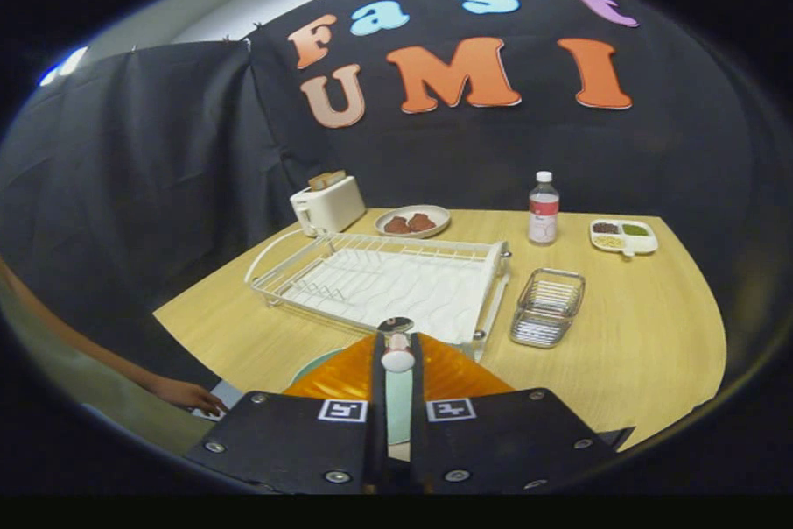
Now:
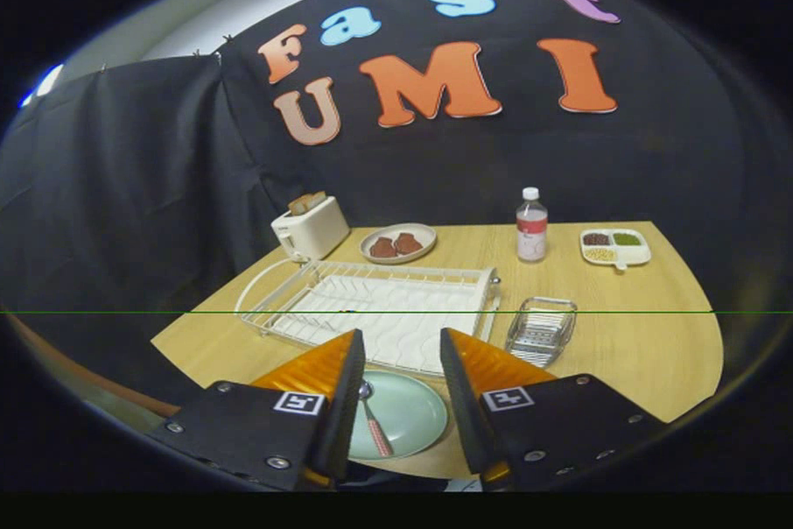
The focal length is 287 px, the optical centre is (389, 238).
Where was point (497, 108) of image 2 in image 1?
[516, 99]
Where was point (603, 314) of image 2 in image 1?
[609, 297]
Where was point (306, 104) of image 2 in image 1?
[333, 89]
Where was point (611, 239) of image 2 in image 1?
[620, 229]
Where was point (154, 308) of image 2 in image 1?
[162, 280]
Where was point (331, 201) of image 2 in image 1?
[350, 179]
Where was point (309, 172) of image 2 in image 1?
[330, 153]
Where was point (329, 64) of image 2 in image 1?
[357, 52]
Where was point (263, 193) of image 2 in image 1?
[282, 173]
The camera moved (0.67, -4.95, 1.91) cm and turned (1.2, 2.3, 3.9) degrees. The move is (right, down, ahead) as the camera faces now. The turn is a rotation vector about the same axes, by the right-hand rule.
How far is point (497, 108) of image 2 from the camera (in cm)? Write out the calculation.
In image 1: (516, 99)
Lens distortion: too large to triangulate
Depth ≈ 68.0 cm
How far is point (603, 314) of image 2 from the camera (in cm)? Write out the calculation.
In image 1: (609, 297)
Lens distortion: too large to triangulate
Depth ≈ 36.4 cm
